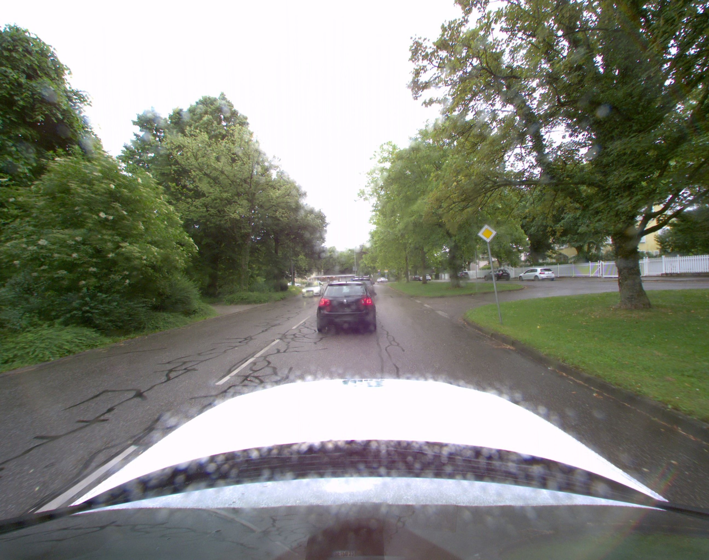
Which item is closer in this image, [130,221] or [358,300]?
[358,300]

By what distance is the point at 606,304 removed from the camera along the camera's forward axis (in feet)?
27.7

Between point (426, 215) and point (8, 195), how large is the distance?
12.5 metres

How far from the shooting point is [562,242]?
1201 inches

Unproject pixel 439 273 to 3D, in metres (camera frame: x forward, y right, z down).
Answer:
(76.46, 23.00, -1.39)

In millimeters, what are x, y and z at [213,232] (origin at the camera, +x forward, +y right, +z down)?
(23161, -12779, -3945)

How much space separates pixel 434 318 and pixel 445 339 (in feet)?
10.8

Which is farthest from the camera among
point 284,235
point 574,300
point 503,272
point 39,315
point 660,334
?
point 503,272

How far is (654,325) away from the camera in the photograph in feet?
19.9

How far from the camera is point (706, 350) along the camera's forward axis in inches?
174

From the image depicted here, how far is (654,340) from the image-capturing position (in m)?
5.16

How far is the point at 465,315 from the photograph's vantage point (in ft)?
31.6

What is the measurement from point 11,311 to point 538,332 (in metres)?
12.2

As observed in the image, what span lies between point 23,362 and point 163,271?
3.99 m

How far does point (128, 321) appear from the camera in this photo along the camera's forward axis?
8.40 meters

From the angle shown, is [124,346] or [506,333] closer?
[506,333]

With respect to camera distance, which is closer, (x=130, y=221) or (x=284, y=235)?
(x=130, y=221)

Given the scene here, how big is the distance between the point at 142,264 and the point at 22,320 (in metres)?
2.66

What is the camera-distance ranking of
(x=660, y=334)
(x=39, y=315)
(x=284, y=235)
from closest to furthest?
(x=660, y=334)
(x=39, y=315)
(x=284, y=235)

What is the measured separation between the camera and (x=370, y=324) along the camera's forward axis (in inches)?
296

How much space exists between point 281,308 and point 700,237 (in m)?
34.8

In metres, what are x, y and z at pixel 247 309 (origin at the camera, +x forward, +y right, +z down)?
(16.14, -6.82, 1.87)

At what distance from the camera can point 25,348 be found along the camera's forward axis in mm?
5904
